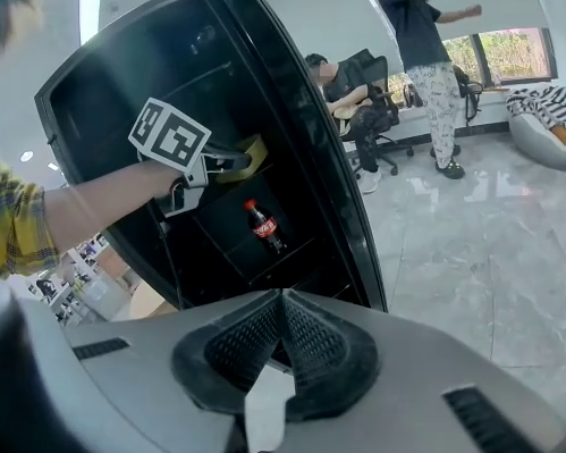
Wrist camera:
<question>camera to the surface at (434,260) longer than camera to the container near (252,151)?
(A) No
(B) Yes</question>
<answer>B</answer>
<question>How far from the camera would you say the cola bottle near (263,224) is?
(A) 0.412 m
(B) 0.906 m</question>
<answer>A</answer>
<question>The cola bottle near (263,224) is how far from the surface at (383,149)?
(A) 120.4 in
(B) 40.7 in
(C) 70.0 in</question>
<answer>C</answer>
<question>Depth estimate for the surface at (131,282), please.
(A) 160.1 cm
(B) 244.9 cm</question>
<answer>A</answer>
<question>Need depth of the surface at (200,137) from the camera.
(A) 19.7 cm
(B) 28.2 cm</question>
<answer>A</answer>
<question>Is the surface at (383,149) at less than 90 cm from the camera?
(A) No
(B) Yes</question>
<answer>A</answer>
